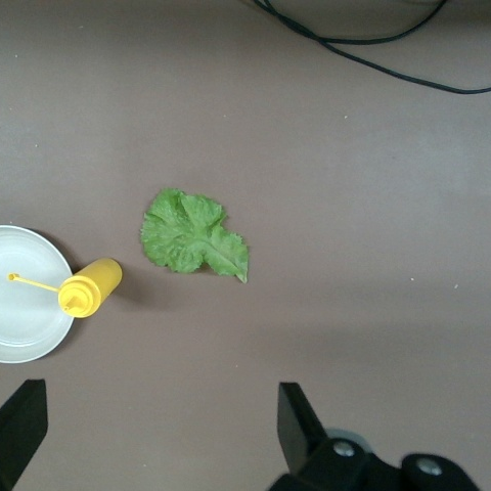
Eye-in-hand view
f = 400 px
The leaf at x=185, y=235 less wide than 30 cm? Yes.
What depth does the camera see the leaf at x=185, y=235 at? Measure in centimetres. The camera is 55.1 cm from the leaf at x=185, y=235.
